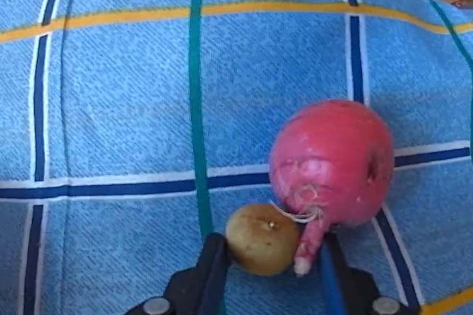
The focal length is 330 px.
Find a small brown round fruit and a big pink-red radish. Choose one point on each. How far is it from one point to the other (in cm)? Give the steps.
Small brown round fruit: at (262, 239), depth ≈ 10.7 cm
Big pink-red radish: at (332, 163), depth ≈ 11.4 cm
Difference in the image plane ≈ 3.4 cm
Depth difference = 11.4 - 10.7 = 0.7 cm
Total distance = √(difference in the image plane² + depth difference²) = √(3.4² + 0.7²) = 3.5 cm
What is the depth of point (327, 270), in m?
0.099
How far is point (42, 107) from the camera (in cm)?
12.8
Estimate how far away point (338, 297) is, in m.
0.084
